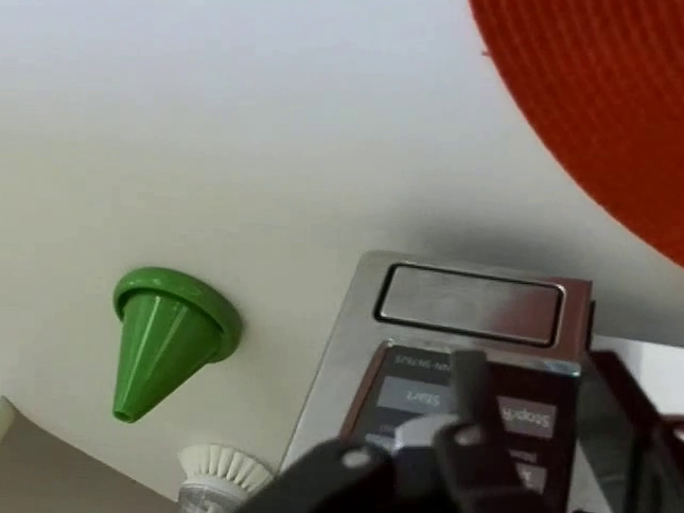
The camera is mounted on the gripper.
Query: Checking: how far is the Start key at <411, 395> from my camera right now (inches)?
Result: around 10.0 in
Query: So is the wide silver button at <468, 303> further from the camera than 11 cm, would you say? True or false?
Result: true
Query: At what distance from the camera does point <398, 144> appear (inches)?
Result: around 11.5 in
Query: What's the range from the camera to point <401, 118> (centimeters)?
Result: around 28.3 cm
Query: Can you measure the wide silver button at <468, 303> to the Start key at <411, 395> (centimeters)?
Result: around 4.3 cm
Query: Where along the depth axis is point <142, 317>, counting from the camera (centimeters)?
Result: around 40.2 cm
